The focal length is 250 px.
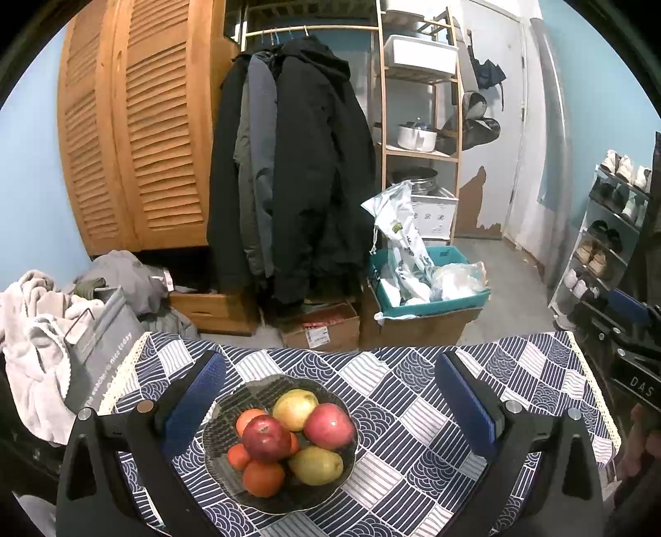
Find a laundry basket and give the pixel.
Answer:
(83,339)

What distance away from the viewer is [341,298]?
96.3cm

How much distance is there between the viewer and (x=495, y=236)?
1753 millimetres

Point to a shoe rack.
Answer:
(599, 236)

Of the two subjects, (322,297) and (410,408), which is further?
(322,297)

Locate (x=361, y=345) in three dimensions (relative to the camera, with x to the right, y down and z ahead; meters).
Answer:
(0.120, 0.247, 0.916)

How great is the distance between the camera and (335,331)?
861 mm

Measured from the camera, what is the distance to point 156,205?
0.665 metres

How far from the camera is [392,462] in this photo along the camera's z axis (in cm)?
29.7

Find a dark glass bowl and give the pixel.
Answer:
[231,492]

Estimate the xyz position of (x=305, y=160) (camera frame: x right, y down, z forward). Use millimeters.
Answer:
(-57, -280, 556)

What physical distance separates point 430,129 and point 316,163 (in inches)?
20.11

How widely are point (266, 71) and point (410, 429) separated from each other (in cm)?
85.5

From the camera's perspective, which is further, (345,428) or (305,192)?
(305,192)

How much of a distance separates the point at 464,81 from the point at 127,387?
1.369m

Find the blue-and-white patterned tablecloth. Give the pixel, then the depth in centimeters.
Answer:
[413,397], 40.4 centimeters

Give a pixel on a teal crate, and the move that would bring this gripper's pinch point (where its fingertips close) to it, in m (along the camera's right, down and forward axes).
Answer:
[430,298], offset (0.298, 0.023, 0.574)

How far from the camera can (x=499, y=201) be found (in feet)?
5.222

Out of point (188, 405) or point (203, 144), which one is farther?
point (203, 144)

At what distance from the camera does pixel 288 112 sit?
1.669 feet

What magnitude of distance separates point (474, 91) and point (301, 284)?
964 millimetres

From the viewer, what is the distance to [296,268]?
2.193 feet
